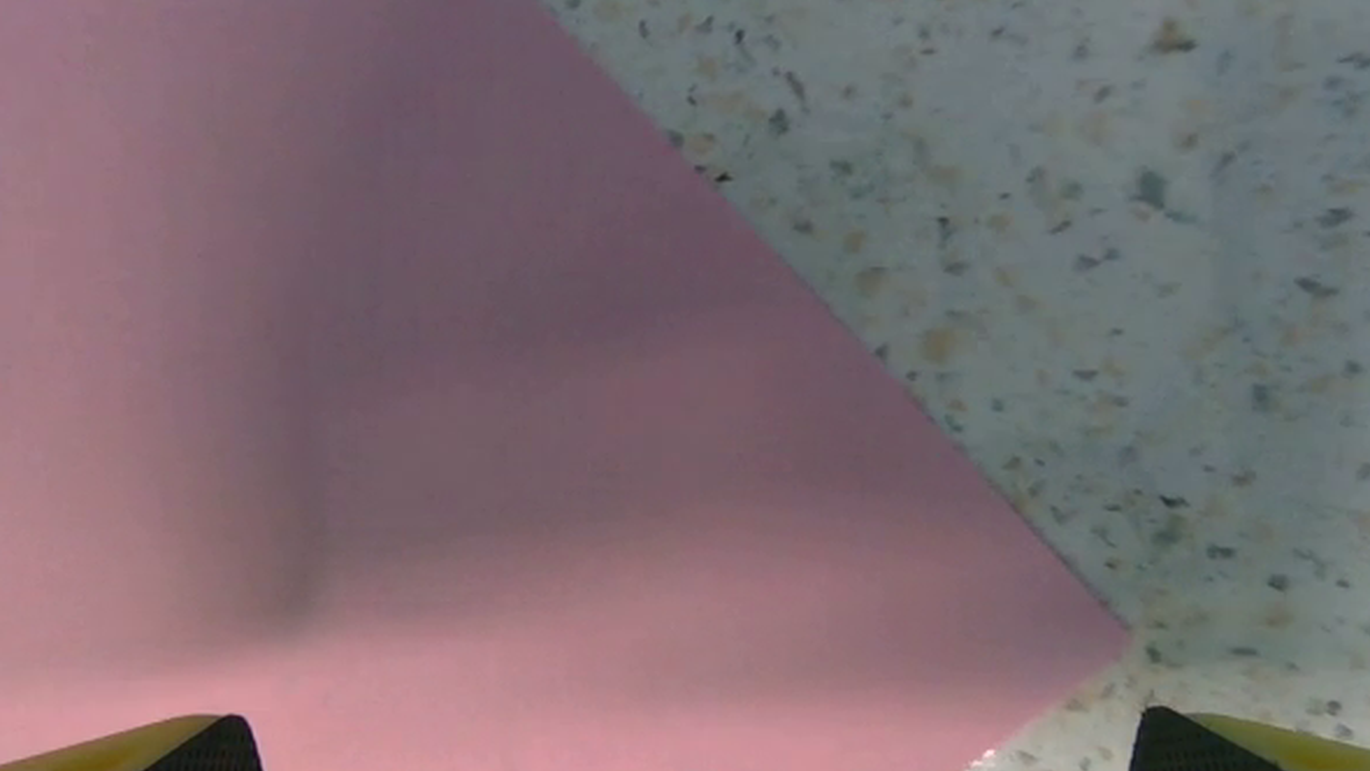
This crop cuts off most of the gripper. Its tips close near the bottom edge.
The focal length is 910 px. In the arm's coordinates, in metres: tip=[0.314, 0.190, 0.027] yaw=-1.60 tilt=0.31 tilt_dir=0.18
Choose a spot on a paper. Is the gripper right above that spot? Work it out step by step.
Paper: pixel (405, 512)
Spot straight below the gripper: (706, 685)
Offset right in the image ≈ -0.036 m
Offset up in the image ≈ 0.022 m
Image right, in the arm's axes = (cos(yaw), sin(yaw)) = (cos(-1.60), sin(-1.60)) = (-0.029, -1.000)
Image up, in the arm's axes = (-sin(yaw), cos(yaw)) = (1.000, -0.029)
Move = offset right × image right + offset up × image up = -0.036 × (-0.029, -1.000) + 0.022 × (1.000, -0.029) = (0.023, 0.035) m
Goal = tip + move = (0.314, 0.190) + (0.023, 0.035) = (0.337, 0.225) m
Length of the move = √(0.023² + 0.035²) = 0.042 m
Lined up (within 0.02 m)? 0.042 ≥ 0.02, so no
